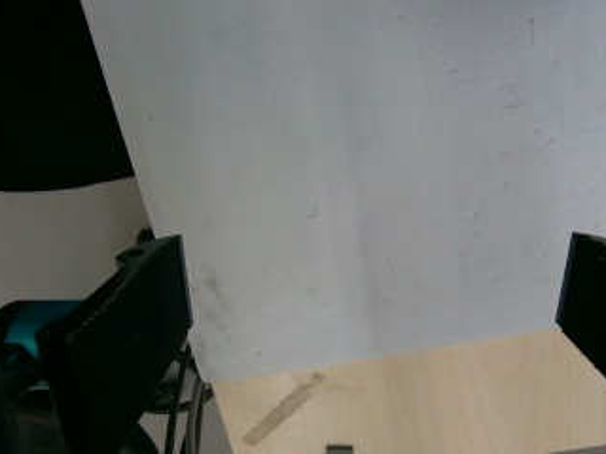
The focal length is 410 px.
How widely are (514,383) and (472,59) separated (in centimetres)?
22.7

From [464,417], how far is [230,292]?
0.199m

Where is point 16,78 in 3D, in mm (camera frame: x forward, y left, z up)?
(327, 219, 114)

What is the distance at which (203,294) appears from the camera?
0.271 metres

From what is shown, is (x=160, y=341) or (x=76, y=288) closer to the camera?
(x=160, y=341)

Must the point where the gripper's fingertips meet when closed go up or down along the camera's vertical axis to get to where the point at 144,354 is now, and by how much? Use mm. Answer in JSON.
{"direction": "down", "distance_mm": 18}

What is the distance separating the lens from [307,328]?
0.271 metres

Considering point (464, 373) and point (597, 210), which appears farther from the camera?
point (464, 373)

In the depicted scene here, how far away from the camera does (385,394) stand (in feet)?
0.990

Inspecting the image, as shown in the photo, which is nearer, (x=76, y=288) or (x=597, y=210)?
(x=597, y=210)

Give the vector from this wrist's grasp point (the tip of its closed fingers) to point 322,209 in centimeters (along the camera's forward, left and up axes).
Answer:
(13.8, 0.4, 1.7)

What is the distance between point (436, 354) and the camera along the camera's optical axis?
28.9 cm

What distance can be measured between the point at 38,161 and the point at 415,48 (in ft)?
1.107

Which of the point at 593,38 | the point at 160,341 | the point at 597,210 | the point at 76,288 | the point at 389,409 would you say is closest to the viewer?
the point at 160,341

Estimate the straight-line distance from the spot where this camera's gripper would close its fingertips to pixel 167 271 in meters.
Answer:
0.050

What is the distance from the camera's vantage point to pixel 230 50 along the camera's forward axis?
0.231 m

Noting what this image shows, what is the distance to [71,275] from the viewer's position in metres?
1.008

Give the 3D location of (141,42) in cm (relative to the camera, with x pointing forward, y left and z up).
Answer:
(23.5, 9.0, 10.3)

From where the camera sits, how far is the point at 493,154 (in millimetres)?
232

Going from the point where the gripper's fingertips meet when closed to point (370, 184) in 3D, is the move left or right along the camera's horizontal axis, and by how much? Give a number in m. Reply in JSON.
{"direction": "right", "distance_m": 0.024}

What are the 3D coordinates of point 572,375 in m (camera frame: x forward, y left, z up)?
(0.285, -0.196, -0.108)

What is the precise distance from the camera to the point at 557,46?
0.705 feet

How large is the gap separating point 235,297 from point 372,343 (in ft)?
0.309

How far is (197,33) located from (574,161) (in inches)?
8.94

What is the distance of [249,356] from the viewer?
281 mm

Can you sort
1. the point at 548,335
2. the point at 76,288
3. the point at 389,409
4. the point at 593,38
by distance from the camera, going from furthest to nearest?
the point at 76,288 > the point at 389,409 > the point at 548,335 > the point at 593,38

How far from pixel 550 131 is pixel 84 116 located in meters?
0.347
